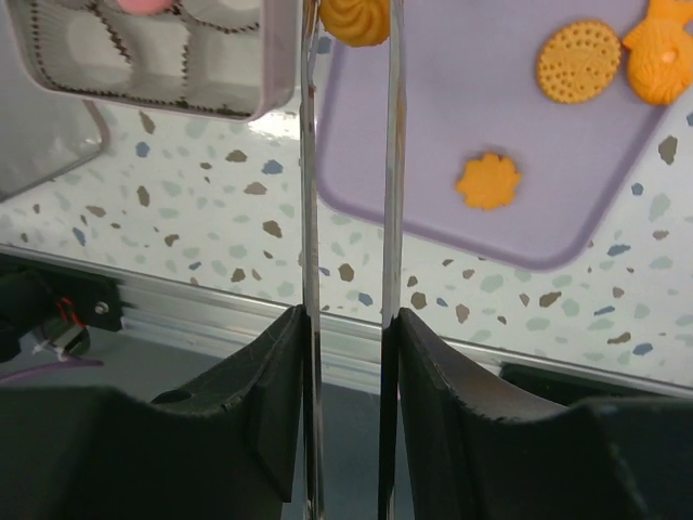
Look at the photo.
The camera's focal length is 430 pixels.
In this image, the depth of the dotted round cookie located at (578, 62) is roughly 26.2 cm.
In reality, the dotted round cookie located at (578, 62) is 4.9 cm wide.
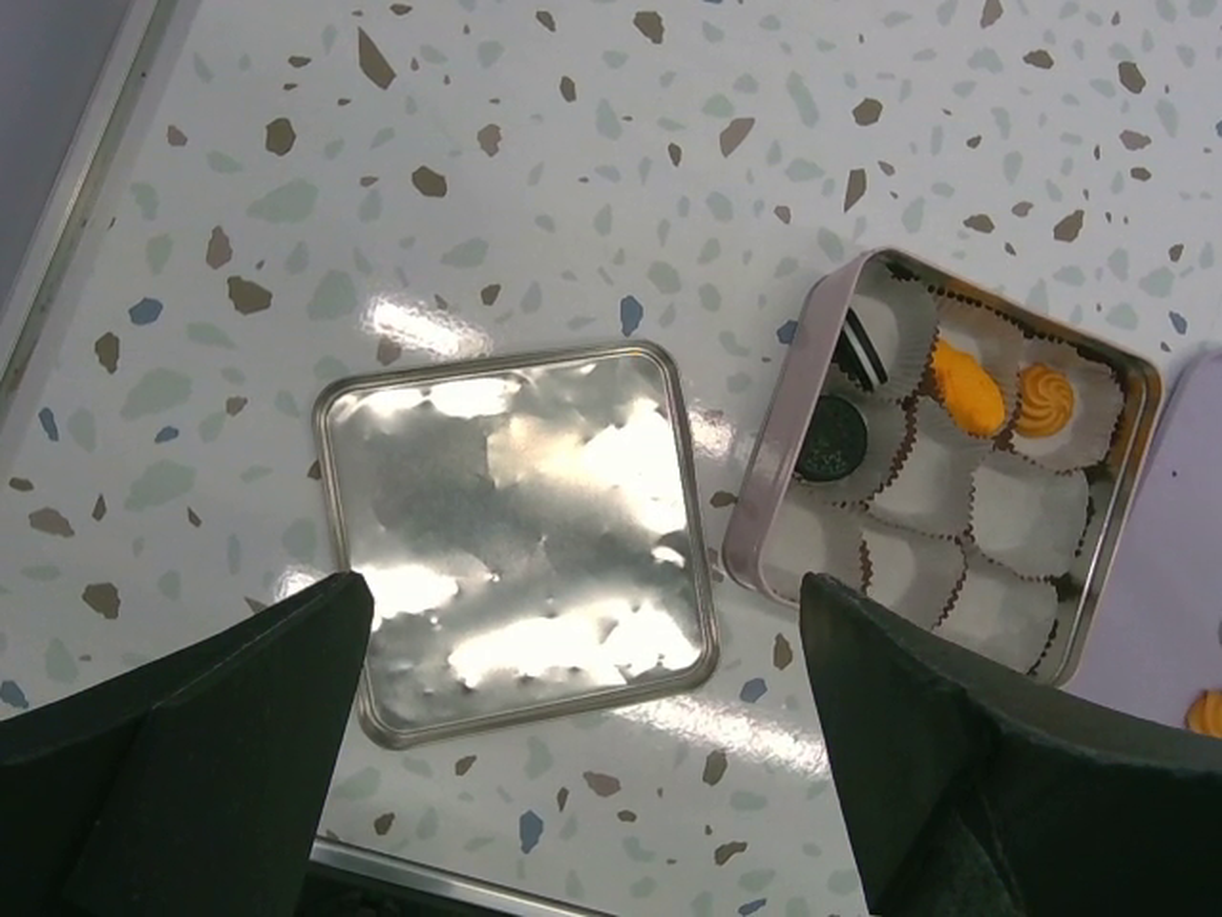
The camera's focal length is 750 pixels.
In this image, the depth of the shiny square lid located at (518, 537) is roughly 38.3 cm.
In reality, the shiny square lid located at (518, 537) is 18.2 cm wide.
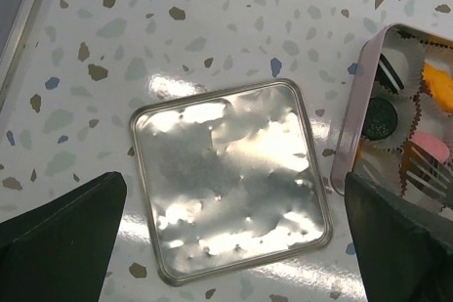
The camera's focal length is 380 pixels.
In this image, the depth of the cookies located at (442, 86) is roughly 40.5 cm.
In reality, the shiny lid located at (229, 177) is 18.7 cm wide.
